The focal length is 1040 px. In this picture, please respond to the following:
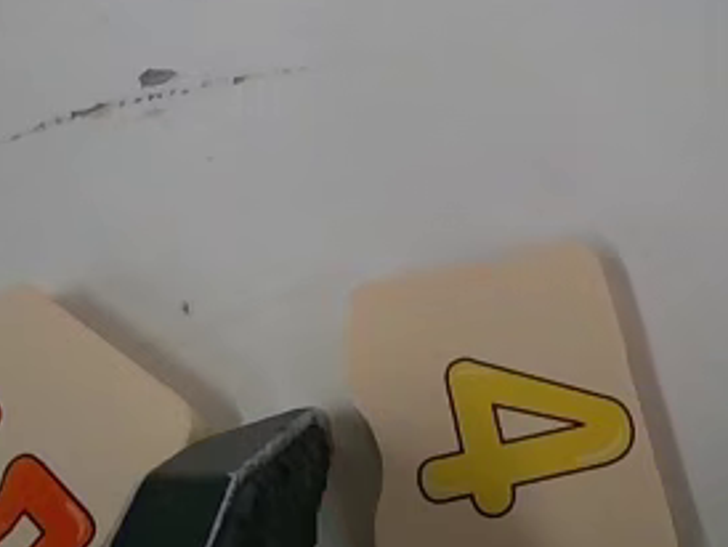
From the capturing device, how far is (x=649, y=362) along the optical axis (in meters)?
0.10

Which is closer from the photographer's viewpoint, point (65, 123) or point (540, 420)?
point (540, 420)

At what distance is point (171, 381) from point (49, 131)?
3.5cm

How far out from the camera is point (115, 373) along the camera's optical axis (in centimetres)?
10.8

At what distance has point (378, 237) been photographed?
0.11 metres

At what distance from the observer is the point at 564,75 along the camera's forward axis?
0.12 m

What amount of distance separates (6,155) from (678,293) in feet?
0.25

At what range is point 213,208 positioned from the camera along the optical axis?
0.384 feet

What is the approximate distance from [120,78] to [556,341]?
60 millimetres

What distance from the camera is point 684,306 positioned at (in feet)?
0.34

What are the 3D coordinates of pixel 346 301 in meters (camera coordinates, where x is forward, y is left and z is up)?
(0.110, 0.002, -0.003)

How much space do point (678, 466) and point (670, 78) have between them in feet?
0.15

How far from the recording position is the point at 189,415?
4.16 inches

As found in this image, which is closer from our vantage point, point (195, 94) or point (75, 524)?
point (75, 524)

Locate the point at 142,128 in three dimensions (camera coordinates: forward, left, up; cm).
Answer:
(12.3, 2.5, 1.6)

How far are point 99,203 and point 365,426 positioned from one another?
0.04 metres

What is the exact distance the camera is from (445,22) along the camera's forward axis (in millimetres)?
123

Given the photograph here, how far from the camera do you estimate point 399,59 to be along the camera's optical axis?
0.12 m

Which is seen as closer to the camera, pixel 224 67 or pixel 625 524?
pixel 625 524

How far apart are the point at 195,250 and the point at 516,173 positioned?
36 mm

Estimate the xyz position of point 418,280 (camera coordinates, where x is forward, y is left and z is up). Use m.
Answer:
(0.109, -0.006, -0.001)
